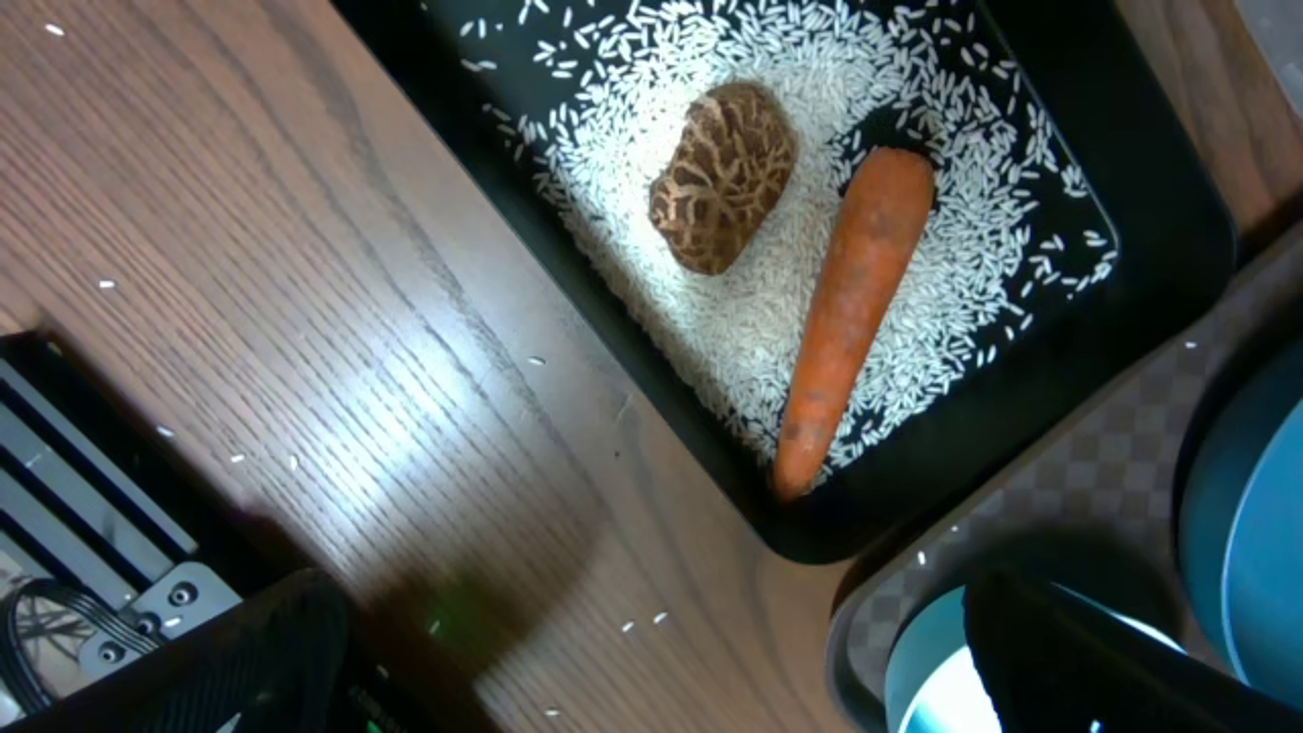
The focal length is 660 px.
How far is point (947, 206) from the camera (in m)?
0.24
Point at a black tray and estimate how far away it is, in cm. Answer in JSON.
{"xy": [1065, 39], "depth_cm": 21.3}
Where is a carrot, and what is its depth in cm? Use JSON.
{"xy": [888, 196], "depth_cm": 21.5}
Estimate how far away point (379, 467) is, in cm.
26.7
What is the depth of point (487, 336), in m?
0.26
